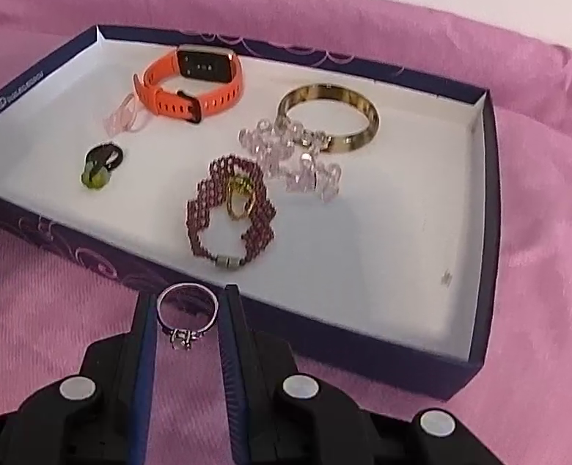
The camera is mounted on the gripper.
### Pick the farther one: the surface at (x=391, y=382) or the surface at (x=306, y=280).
That's the surface at (x=306, y=280).

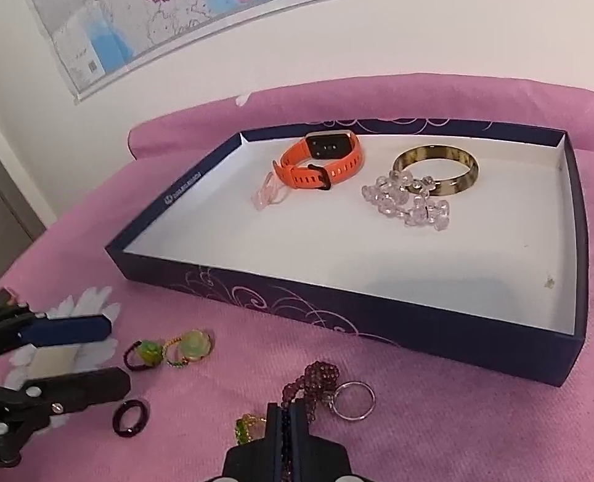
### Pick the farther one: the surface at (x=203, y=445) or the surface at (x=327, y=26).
That's the surface at (x=327, y=26).

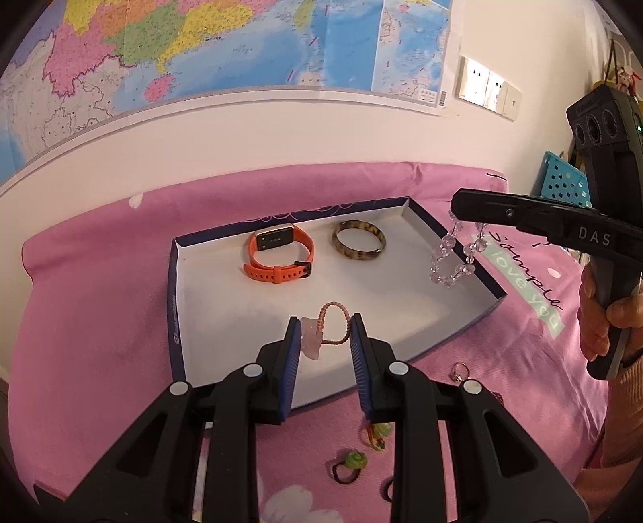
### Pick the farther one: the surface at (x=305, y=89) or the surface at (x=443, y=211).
That's the surface at (x=443, y=211).

